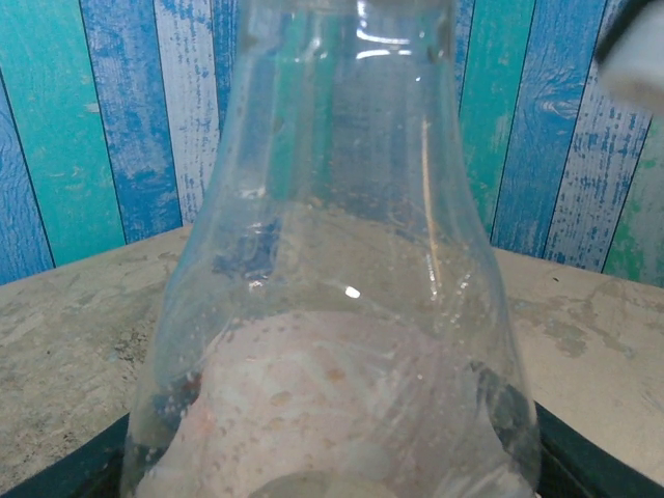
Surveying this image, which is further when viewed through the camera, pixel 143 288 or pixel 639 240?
pixel 639 240

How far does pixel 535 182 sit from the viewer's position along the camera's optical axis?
0.599 m

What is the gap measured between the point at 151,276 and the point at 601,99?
610 mm

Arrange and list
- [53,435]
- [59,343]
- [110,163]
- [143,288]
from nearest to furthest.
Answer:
[53,435]
[59,343]
[143,288]
[110,163]

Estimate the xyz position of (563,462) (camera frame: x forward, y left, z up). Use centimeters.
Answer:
(6.3, -3.6, -3.3)

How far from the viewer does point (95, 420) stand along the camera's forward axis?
0.280 meters

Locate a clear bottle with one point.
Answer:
(332, 259)

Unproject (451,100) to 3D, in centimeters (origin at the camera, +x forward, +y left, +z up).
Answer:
(61.3, -17.9, 22.7)

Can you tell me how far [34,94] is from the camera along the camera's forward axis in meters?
0.446

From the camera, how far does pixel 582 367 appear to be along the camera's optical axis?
35.3 cm

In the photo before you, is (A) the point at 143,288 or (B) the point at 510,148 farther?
(B) the point at 510,148

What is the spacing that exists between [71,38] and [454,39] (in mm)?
508

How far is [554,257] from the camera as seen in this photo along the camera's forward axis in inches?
24.34

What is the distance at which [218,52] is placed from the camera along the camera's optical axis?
2.069ft

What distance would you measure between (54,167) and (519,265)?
602 mm

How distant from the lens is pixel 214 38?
2.026ft

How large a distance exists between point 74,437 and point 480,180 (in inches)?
23.73

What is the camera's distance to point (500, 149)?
613 millimetres
